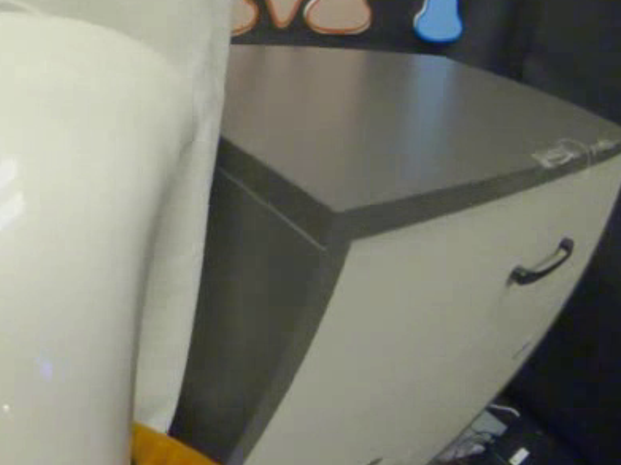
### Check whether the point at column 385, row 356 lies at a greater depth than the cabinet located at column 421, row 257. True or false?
True

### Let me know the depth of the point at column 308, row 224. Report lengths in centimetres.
About 19.3 cm.

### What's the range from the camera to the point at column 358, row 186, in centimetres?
That's 20.9 cm.

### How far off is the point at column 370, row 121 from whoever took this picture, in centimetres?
Approximately 30.3 cm.

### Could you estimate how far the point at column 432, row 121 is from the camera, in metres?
Around 0.340 m.

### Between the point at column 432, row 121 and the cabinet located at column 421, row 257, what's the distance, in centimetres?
It's about 13.6 cm.

